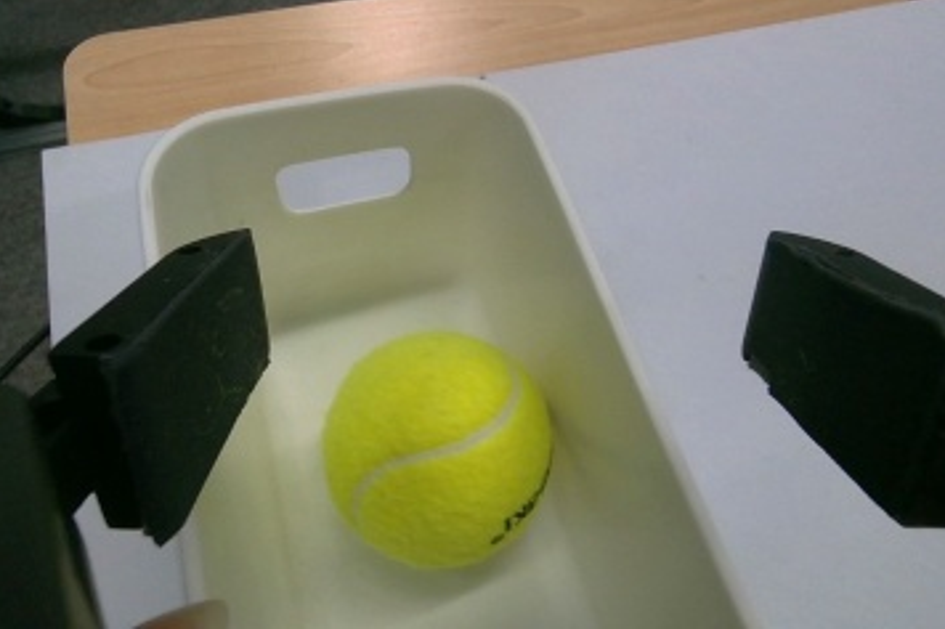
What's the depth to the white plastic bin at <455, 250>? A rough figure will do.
Looks like 21 centimeters.

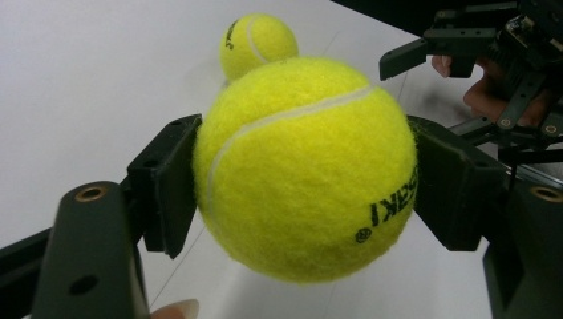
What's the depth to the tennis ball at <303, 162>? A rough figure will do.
Looks like 7 centimeters.

